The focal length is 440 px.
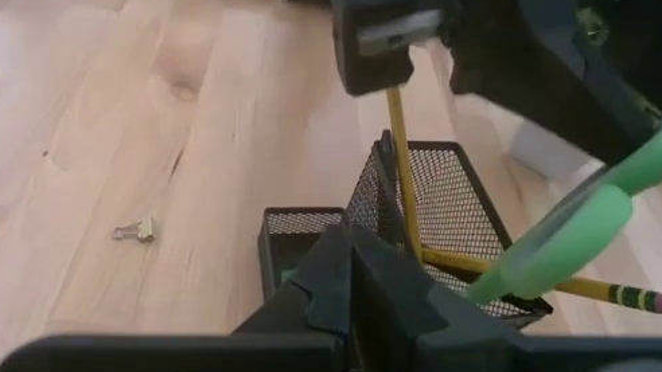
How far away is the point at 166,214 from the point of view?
0.932 ft

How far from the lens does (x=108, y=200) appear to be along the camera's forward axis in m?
0.278

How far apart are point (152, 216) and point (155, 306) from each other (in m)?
0.062

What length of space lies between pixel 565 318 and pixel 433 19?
253 millimetres

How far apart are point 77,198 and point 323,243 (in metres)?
0.244

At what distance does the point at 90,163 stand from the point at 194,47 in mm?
162

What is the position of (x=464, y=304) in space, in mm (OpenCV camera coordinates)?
(21, 18, 69)

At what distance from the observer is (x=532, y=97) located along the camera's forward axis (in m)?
0.161

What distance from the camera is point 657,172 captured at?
5.14 inches

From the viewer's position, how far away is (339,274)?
3.08 inches

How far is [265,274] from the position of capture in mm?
267

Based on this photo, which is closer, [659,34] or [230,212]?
[659,34]

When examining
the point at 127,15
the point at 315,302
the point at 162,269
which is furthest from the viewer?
the point at 127,15

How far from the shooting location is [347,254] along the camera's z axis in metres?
0.088

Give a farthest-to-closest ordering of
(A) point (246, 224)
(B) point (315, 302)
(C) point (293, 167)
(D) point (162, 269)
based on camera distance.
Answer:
(C) point (293, 167) → (A) point (246, 224) → (D) point (162, 269) → (B) point (315, 302)

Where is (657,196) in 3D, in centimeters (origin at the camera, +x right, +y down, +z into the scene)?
(31.5, 1.0, 43.6)

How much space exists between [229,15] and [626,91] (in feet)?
1.311

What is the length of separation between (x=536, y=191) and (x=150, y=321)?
12.97 inches

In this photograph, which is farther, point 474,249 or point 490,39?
point 474,249

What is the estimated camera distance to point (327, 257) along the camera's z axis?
0.278 ft

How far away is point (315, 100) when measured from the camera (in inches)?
15.63

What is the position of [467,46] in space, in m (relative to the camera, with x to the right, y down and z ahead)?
(0.050, -0.052, 0.162)
